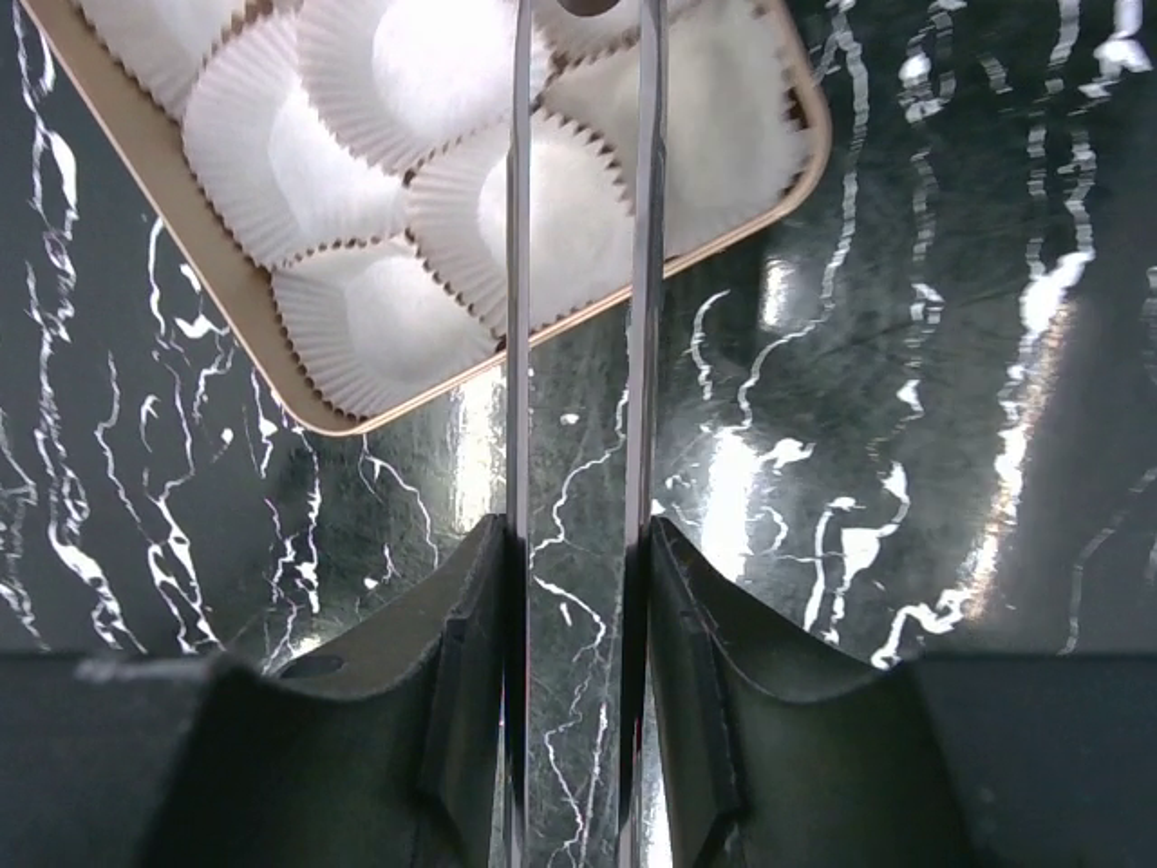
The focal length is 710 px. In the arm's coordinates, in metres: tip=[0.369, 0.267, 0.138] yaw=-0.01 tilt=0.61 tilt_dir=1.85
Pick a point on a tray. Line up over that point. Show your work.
Tray: at (147, 140)
Going straight down, the gripper lands at: (647, 398)
Offset right in the image ≈ -0.156 m
Offset up in the image ≈ 0.091 m
Image right, in the arm's axes = (cos(yaw), sin(yaw)) = (cos(-0.01), sin(-0.01)) = (1.000, -0.010)
Image up, in the arm's axes = (-sin(yaw), cos(yaw)) = (0.010, 1.000)
Move = offset right · image right + offset up · image up = -0.156 · (1.000, -0.010) + 0.091 · (0.010, 1.000) = (-0.155, 0.093) m
Goal = tip + move = (0.369, 0.267) + (-0.155, 0.093) = (0.214, 0.360) m
Distance to move = √((-0.155)² + 0.093²) = 0.181 m
Already lined up (within 0.02 m)? 0.181 ≥ 0.02, so no
